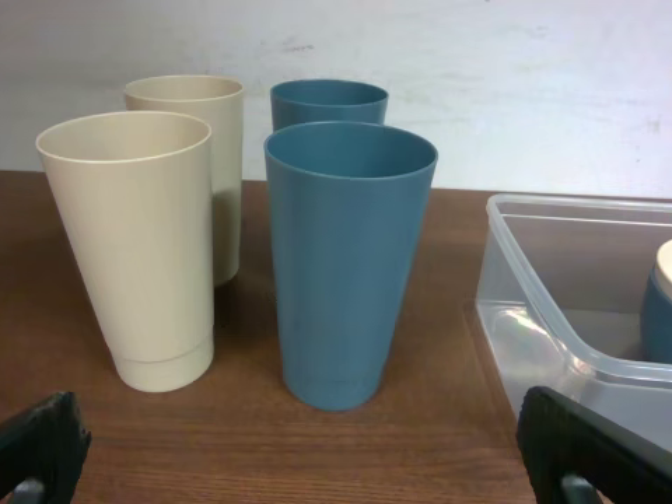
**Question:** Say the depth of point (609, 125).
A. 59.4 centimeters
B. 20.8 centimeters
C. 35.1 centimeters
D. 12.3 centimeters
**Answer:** A.

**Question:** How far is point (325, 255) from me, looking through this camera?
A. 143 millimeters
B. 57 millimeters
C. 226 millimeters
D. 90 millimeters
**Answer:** C.

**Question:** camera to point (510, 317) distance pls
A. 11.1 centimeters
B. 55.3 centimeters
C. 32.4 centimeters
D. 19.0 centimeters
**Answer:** C.

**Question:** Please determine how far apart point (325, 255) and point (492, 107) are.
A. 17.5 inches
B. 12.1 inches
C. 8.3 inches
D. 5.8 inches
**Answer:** A.

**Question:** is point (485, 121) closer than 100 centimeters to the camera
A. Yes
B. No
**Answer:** A.

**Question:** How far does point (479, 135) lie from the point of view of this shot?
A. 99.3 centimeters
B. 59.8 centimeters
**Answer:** B.

